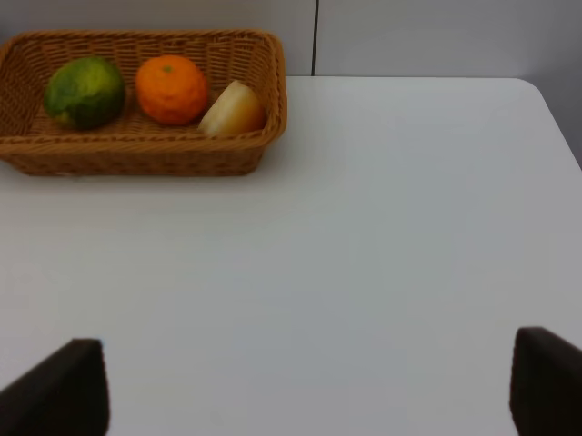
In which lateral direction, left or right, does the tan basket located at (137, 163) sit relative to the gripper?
left
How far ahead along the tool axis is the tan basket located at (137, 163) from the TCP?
approximately 40.0 centimetres
